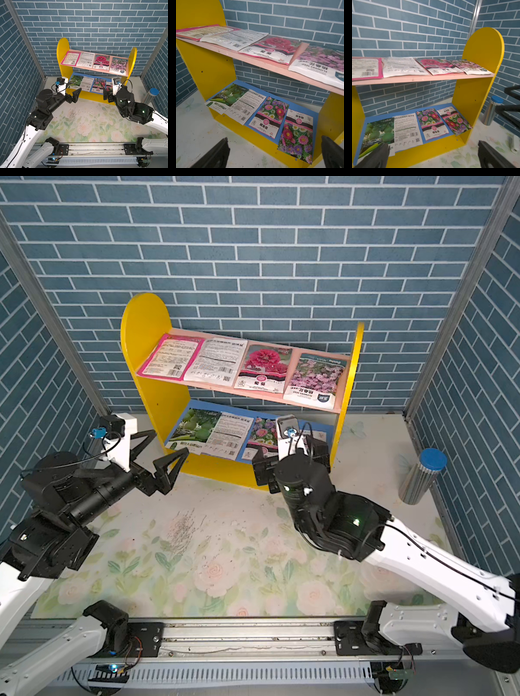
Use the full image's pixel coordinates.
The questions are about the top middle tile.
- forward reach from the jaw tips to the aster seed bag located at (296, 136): 7.1 inches.
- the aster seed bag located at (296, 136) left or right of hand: Right.
